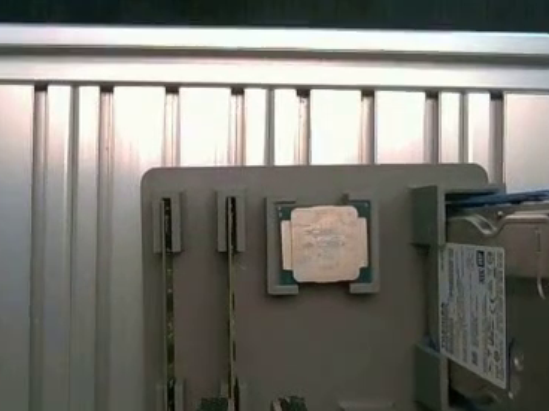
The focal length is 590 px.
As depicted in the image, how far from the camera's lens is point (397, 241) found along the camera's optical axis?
0.36 m

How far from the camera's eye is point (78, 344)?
0.34 m

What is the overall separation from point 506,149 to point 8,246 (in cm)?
30.9

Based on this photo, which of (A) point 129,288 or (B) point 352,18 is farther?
(B) point 352,18

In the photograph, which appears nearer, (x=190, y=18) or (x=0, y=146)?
(x=0, y=146)

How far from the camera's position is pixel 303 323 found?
1.148ft

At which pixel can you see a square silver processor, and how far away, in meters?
(324,246), 0.340 meters

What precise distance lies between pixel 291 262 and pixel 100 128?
14.1 centimetres

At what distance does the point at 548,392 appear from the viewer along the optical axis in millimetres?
233

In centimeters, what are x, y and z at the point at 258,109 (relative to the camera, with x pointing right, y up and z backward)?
(-1.0, 5.9, -36.1)

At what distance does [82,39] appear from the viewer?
348 millimetres

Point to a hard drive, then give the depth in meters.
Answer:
(527, 344), 0.246 meters

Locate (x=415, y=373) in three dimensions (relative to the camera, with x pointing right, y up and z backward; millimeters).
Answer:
(83, -100, -356)

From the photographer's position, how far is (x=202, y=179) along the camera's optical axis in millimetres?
348

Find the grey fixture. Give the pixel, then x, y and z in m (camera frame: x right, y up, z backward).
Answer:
(363, 344), at (0.052, -0.083, -0.354)

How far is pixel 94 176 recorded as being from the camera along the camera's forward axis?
34.7cm

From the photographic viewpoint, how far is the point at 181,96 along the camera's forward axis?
35.6 cm

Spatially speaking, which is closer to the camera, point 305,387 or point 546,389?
point 546,389

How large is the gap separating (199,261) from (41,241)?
0.10 m

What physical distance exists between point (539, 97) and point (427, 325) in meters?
0.16
